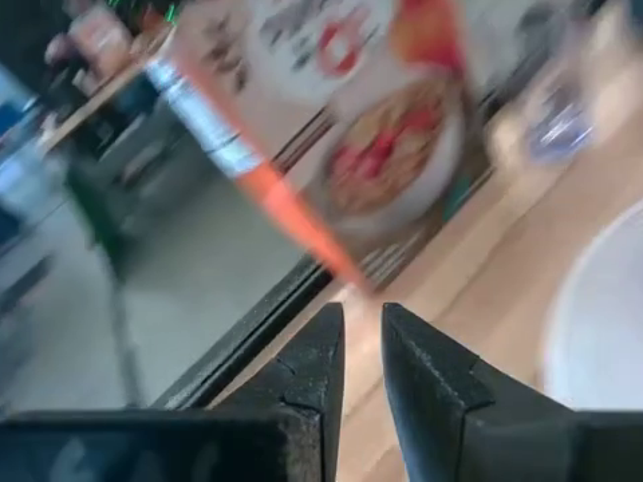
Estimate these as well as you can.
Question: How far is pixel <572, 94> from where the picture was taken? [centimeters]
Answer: 39.2 cm

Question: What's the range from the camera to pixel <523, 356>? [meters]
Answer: 0.330 m

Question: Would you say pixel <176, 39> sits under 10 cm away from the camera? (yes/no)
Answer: no

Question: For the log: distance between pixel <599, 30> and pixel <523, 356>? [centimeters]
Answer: 44.0 cm

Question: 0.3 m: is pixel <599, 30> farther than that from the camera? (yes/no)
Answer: yes

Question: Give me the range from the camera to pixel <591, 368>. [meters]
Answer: 0.298 m

